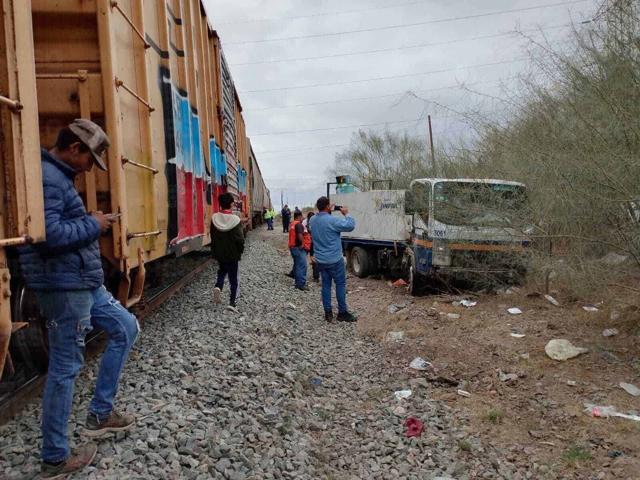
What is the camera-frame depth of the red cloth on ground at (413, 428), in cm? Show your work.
Opposite edges: (413, 417), (413, 437)
True size across the line of sight ~ 15.8 cm
Size in pixels = 437 - 417 = 20 px
Focal length ~ 460 px
Distance from the camera = focal length * true size / size in pixels = 460 * 15.8 / 20 = 363.4 cm
